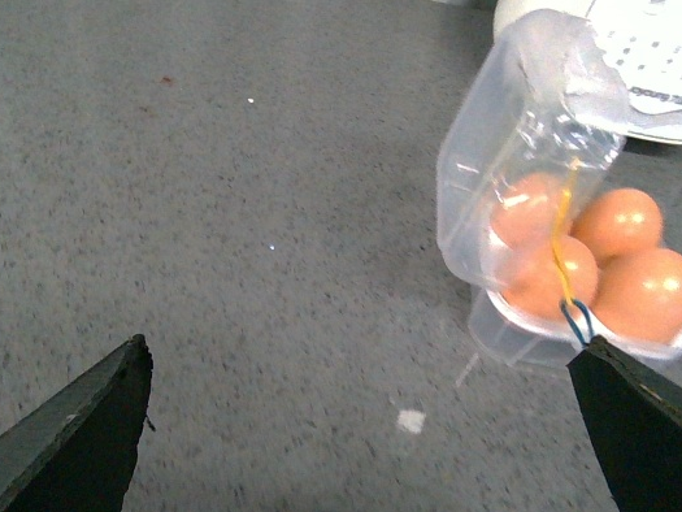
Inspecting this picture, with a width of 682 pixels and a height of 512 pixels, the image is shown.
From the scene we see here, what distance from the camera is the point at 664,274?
0.233 m

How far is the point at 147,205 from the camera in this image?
0.956ft

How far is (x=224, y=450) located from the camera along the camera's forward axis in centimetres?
20.3

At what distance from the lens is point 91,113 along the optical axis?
1.132 feet

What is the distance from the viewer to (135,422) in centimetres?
9.2

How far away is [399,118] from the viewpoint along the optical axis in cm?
40.7

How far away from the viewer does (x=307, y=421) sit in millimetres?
218

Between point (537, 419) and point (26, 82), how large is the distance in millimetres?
391

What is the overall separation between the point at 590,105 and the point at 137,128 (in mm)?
281

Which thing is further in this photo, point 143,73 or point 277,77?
point 277,77

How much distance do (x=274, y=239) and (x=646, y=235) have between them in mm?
187

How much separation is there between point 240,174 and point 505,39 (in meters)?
0.175

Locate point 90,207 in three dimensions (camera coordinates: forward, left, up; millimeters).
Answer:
(283, 141, 27)

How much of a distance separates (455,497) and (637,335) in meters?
0.109

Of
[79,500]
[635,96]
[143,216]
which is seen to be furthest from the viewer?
[635,96]

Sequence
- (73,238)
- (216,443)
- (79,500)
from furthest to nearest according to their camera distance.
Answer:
(73,238) > (216,443) > (79,500)

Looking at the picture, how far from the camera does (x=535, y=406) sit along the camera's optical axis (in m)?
0.244

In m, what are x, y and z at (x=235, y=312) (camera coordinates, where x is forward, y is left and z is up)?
(0.251, 0.051, -0.027)

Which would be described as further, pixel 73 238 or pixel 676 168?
pixel 676 168

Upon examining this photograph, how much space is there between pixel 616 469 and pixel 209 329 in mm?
185

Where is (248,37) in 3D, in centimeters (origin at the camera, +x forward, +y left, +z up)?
(46.8, 8.5, 20.1)

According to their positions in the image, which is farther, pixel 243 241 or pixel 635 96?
pixel 635 96

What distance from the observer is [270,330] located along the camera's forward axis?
247mm
